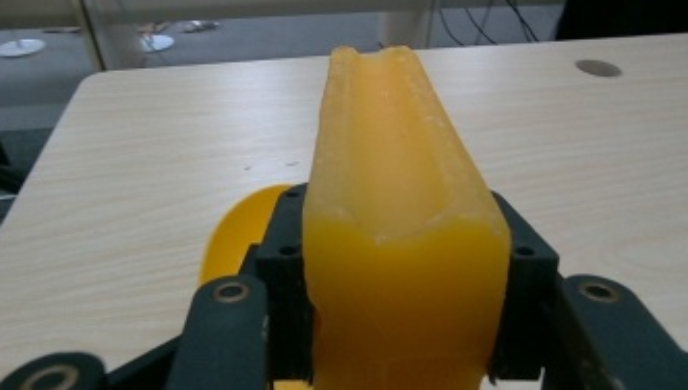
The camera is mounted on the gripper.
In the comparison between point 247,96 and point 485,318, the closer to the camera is point 485,318.
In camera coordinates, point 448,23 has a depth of 1564 millimeters.
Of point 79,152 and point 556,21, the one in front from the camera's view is point 79,152.
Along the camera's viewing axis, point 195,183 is 319 millimeters out.
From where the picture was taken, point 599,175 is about 343 millimeters away.
